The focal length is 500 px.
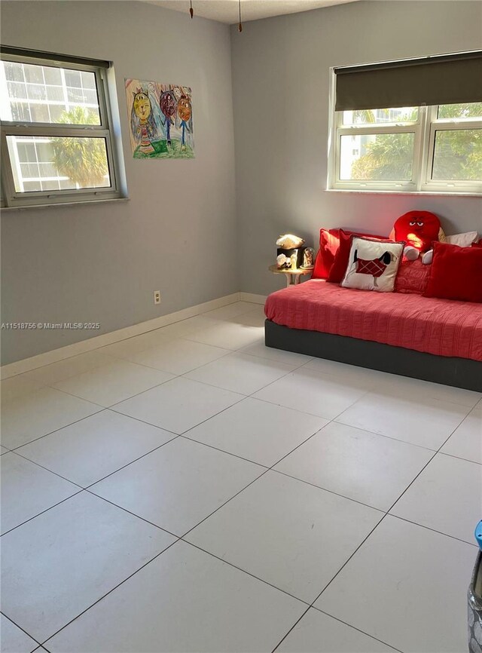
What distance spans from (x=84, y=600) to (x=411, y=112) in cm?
395

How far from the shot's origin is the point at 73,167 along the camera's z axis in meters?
3.74

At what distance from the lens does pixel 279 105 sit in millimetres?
4570

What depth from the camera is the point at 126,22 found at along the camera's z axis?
12.5 ft

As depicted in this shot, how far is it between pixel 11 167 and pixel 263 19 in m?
2.60

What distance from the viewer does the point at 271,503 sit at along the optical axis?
2.15 meters

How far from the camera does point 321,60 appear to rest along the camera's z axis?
421cm

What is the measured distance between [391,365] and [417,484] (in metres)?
1.23

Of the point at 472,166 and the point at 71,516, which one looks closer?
the point at 71,516

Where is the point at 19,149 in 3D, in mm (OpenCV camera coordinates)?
(-1481, -1183, 3377)

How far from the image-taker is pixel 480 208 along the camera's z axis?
12.3 feet

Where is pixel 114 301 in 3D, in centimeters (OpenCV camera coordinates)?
(-103, -20, 412)

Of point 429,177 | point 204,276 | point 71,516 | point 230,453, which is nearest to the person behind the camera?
point 71,516

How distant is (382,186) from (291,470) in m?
2.80

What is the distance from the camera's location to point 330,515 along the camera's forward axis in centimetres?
206

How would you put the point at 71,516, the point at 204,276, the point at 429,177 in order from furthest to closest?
the point at 204,276, the point at 429,177, the point at 71,516

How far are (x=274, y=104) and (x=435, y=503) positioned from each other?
375cm

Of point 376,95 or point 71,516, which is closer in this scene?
point 71,516

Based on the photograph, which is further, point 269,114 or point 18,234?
point 269,114

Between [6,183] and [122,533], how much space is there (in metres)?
2.44

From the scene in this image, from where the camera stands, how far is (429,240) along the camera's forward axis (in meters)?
3.87

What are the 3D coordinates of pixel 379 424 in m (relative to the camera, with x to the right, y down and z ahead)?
(0.75, 0.54, 2.75)

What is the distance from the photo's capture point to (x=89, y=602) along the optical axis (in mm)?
1688
